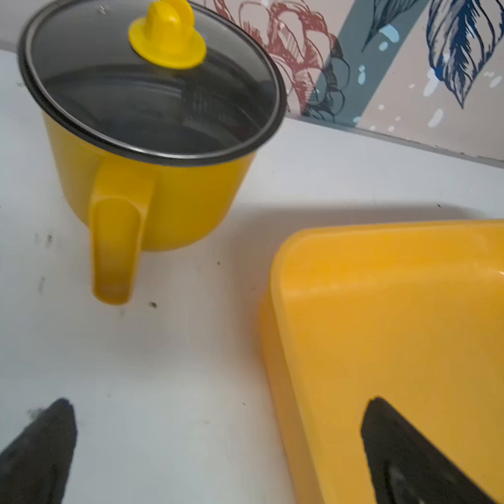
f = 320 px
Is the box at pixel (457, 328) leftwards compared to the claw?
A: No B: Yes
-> A: No
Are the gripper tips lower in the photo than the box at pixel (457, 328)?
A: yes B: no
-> A: yes
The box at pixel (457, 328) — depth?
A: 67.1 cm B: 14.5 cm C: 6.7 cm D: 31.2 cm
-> D: 31.2 cm
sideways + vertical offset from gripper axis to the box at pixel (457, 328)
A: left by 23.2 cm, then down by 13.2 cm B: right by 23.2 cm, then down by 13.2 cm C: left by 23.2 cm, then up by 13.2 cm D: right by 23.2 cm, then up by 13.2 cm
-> B: right by 23.2 cm, then down by 13.2 cm
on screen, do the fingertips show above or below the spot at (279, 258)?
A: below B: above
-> A: below
